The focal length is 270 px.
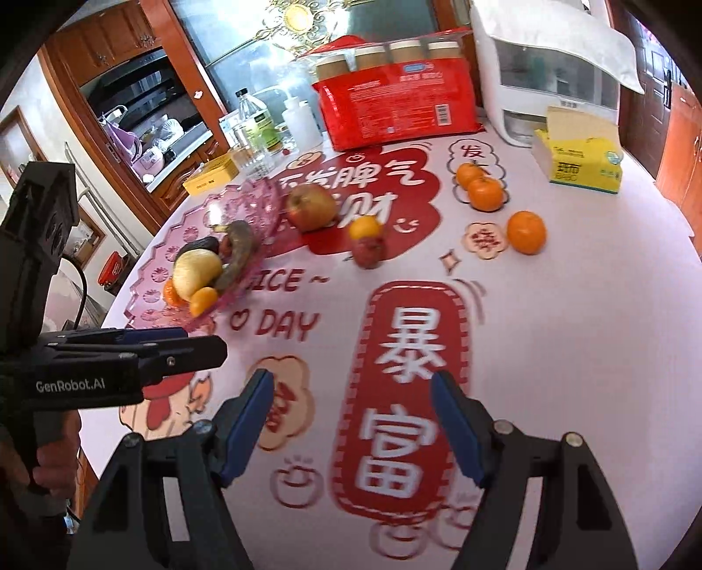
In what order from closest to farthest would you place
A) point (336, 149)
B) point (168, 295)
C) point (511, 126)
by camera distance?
1. point (168, 295)
2. point (511, 126)
3. point (336, 149)

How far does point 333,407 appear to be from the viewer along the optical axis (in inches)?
8.20

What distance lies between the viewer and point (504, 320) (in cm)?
20.5

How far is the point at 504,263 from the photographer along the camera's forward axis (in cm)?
23.5

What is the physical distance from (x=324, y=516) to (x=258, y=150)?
62.4 centimetres

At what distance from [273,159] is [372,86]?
31.2 centimetres

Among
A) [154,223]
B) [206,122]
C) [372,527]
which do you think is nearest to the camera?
[372,527]

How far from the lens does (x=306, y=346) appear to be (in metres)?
0.248

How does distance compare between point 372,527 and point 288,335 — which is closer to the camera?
point 372,527

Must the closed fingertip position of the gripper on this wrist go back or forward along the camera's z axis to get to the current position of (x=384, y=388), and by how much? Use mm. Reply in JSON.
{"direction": "forward", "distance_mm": 77}

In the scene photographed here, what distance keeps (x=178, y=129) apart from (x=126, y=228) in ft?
2.427

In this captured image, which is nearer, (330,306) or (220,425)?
(220,425)

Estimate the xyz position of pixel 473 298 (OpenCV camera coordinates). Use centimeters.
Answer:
(11.0, -0.3, 22.5)

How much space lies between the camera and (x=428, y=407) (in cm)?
18.7

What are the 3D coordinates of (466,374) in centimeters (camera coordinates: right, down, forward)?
(9.0, 5.7, 19.2)

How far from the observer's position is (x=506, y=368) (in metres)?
0.183

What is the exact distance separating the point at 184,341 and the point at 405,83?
1.563ft

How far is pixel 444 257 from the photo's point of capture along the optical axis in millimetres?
259

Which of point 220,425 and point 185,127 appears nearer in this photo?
point 220,425

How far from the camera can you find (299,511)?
0.533 feet

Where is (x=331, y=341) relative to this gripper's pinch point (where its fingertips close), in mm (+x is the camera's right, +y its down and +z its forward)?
(-20, 0, 115)

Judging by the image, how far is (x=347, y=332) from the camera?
9.61 inches

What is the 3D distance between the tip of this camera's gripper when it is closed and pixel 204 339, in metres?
0.083

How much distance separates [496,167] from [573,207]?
0.433ft

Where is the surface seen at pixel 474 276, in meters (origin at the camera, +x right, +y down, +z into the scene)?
(0.117, -0.025, 0.237)

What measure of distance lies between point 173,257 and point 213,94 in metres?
0.546

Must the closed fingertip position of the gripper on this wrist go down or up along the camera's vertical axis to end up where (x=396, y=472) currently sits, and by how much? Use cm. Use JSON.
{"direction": "down", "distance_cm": 8.8}
